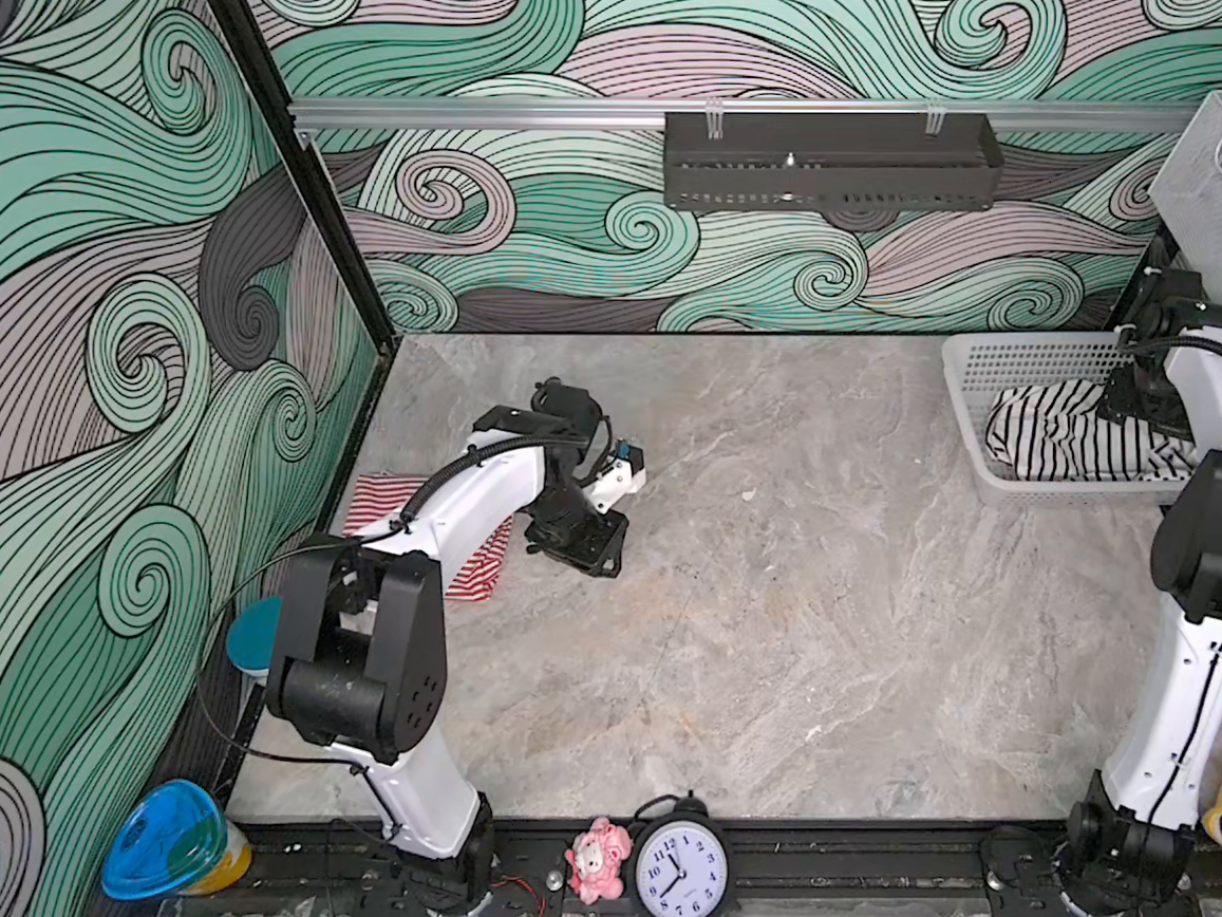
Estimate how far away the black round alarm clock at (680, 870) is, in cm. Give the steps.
True span ≈ 10.1 cm
Edges: (627, 870), (734, 870)
Apparent span = 734 − 627 = 107 px
Focal length ≈ 770 px
Depth = focal length × true span ÷ apparent span = 770 × 10.1 ÷ 107 = 72.7 cm
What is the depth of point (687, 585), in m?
0.959
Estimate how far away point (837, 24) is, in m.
0.900
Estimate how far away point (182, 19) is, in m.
0.811
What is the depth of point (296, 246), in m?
1.032
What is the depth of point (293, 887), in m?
0.759
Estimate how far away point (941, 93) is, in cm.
96.5
